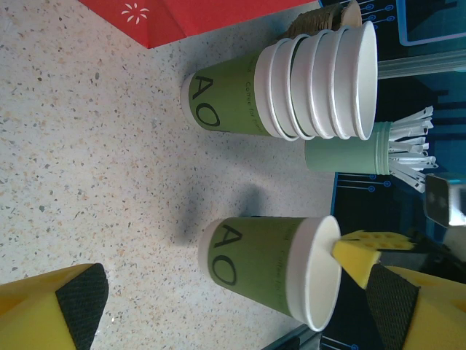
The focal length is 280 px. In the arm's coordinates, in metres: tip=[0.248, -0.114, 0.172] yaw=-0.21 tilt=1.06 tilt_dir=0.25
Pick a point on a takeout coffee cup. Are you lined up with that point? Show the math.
Takeout coffee cup: at (247, 266)
Going straight down, the gripper lands at: (24, 217)
Error right in the picture: about 0.118 m
Error up in the picture: about -0.050 m
Picture right, in the arm's axes = (cos(yaw), sin(yaw)) = (cos(-0.21), sin(-0.21)) = (0.978, -0.208)
Picture up, in the arm's axes = (-sin(yaw), cos(yaw)) = (0.208, 0.978)
Move = error right * picture right + error up * picture up = 0.118 * (0.978, -0.208) + (-0.050) * (0.208, 0.978) = (0.105, -0.073) m
New position = tip + move = (0.248, -0.114) + (0.105, -0.073) = (0.353, -0.187) m
Distance to move = sqrt(0.105^2 + (-0.073)^2) = 0.128 m
Lined up (within 0.02 m)? 0.128 >= 0.02, so no
